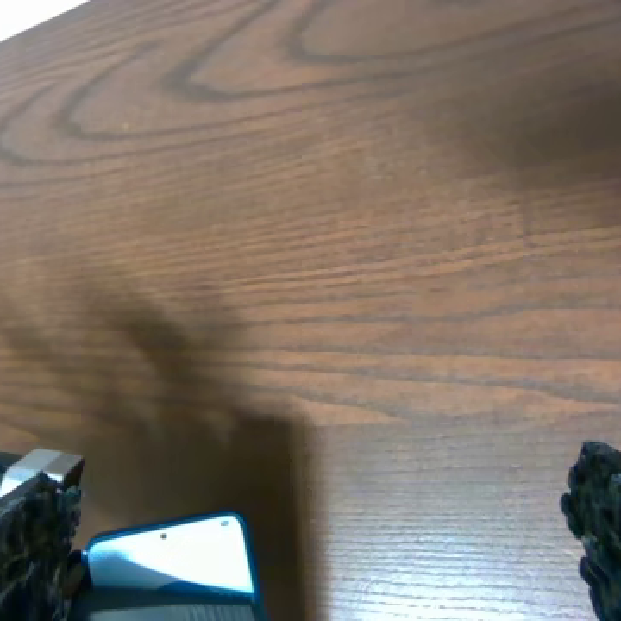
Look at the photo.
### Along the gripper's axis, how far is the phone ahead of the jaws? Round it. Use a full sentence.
The phone lies ahead of the gripper tips, along the gripper axis, by 4 in.

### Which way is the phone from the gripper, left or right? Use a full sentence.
From the hand's current position, the phone is to the left.

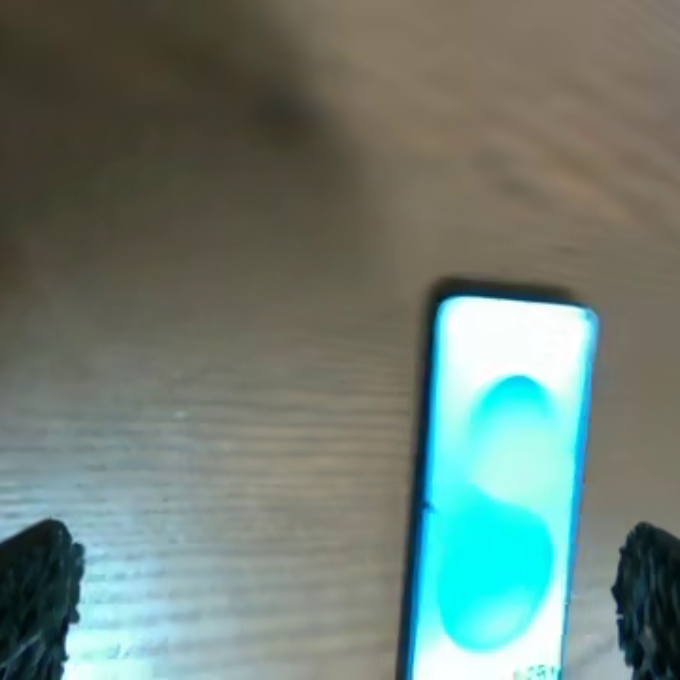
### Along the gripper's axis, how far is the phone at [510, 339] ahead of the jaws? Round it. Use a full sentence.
The phone lies ahead of the gripper tips, along the gripper axis, by 5 in.

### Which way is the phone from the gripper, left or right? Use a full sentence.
From the hand's current position, the phone is to the right.

